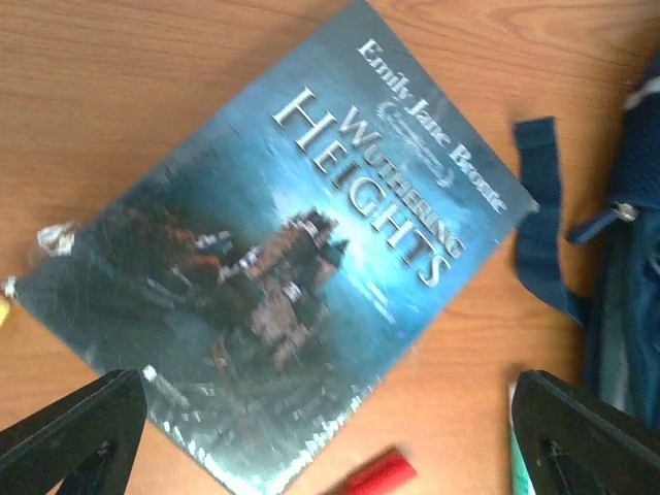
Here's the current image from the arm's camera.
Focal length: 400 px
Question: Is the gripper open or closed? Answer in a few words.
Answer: It is open.

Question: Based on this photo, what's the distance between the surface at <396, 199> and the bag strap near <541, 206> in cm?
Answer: About 10.1 cm, straight-line.

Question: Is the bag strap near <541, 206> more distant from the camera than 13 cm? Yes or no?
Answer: yes

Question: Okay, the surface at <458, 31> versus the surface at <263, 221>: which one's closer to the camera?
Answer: The surface at <263, 221> is nearer.

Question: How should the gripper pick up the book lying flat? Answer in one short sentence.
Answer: Slide it to the table's edge if possible, then grip it firmly by the overhanging side.

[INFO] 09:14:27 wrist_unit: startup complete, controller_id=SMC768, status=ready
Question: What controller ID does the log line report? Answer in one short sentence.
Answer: The controller ID is SMC768.

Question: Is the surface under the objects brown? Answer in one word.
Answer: Yes

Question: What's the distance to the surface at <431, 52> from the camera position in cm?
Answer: The depth is 23.6 cm.

